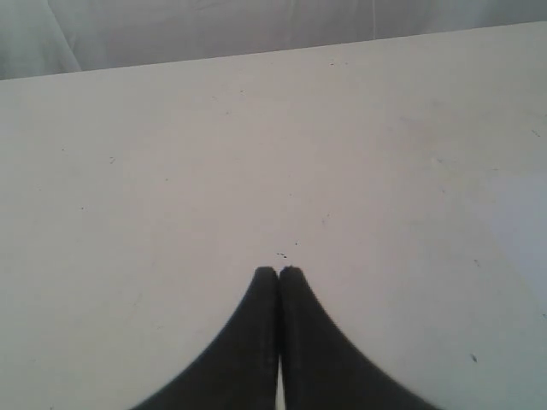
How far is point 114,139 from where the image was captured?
51.1 centimetres

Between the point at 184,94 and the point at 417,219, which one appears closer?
the point at 417,219

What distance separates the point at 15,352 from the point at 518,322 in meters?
0.321

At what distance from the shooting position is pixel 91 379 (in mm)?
259

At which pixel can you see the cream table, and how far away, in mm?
[172, 171], 439 mm

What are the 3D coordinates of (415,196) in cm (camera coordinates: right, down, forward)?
(12.3, 0.9, 36.1)

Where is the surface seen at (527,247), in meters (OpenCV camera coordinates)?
(0.182, 0.044, 0.303)

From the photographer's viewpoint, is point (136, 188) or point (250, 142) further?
point (250, 142)

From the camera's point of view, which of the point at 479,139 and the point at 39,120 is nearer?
the point at 479,139

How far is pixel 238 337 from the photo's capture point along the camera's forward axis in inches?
3.15

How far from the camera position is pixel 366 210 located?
35.3cm

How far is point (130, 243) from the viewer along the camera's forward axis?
0.355 m

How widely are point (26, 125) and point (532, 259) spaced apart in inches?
23.77

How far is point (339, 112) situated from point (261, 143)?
10.6 cm

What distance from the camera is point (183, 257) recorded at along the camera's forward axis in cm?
33.5

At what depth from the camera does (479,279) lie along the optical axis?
0.936 feet

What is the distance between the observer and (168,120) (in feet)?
1.754
